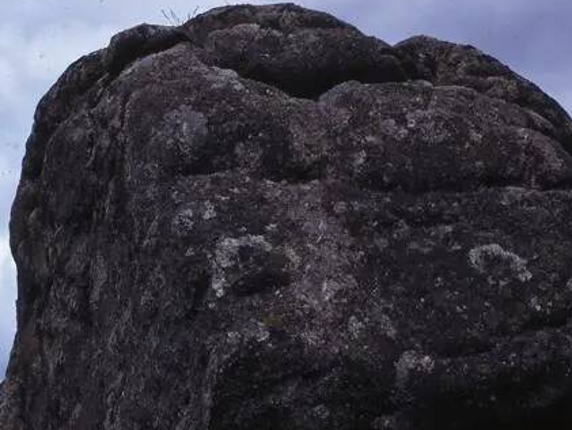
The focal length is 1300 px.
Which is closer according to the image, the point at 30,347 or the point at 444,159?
the point at 444,159

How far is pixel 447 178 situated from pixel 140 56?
2.66 m

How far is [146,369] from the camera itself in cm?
829

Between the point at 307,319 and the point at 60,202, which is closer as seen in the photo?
the point at 307,319

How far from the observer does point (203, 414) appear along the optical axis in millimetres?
7473

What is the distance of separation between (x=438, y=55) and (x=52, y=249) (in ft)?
11.2

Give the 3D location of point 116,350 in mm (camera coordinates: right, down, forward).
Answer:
(-1146, 912, 8812)

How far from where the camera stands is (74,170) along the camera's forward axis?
985cm

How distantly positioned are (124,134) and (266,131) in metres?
1.09

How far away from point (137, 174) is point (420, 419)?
243cm

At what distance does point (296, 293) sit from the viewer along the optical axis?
25.2 feet

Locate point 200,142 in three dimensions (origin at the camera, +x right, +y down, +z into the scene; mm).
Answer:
(-544, -463, 8273)

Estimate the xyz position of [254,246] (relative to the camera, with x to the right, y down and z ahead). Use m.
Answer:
(-0.19, 0.19, 7.79)

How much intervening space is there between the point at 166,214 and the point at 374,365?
1.60 m

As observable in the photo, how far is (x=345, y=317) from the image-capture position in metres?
7.65

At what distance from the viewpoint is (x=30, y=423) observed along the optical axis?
10327 millimetres

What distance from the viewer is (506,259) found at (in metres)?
8.18

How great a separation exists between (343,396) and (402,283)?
2.82ft

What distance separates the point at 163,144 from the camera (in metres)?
8.30

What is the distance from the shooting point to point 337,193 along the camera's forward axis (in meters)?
8.21

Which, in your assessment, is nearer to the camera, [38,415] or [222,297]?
[222,297]
